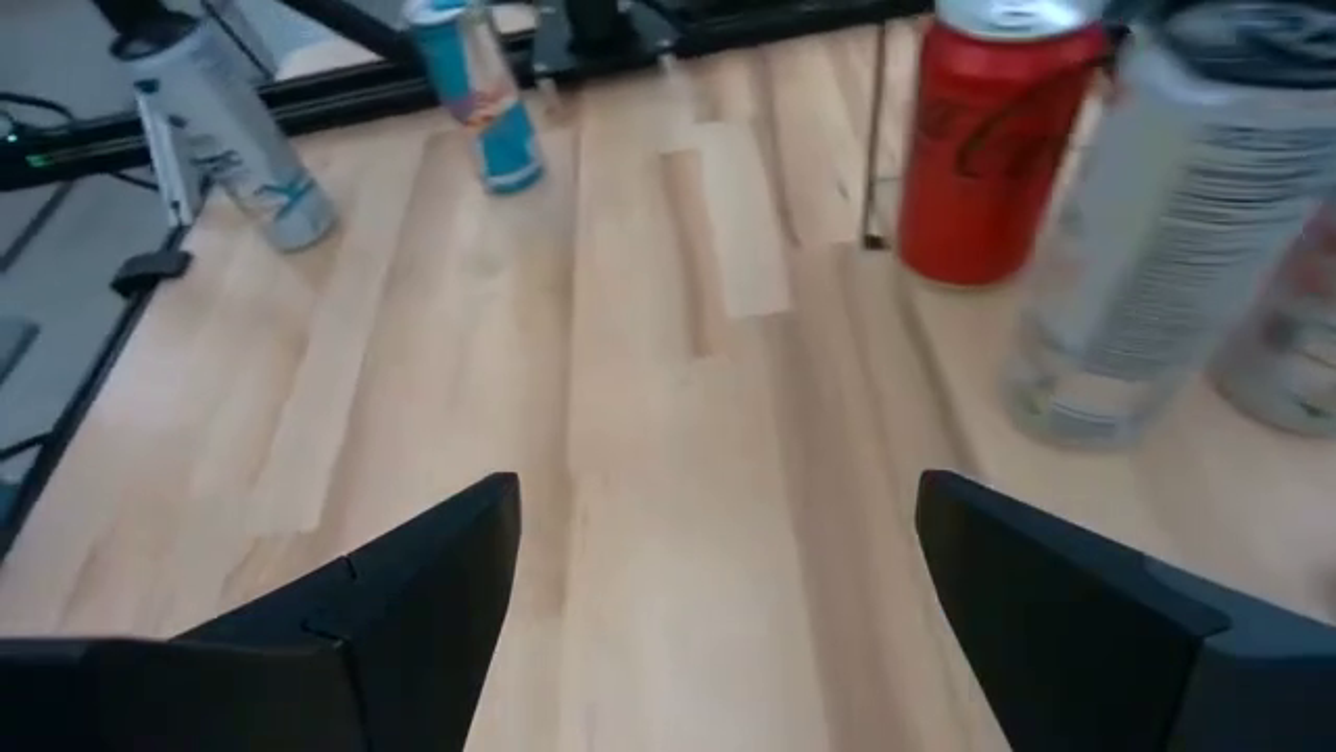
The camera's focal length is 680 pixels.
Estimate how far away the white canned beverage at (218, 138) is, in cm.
44.3
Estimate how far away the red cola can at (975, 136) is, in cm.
25.8
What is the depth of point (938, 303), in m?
0.33
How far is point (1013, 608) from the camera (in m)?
0.08
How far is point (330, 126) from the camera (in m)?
0.62
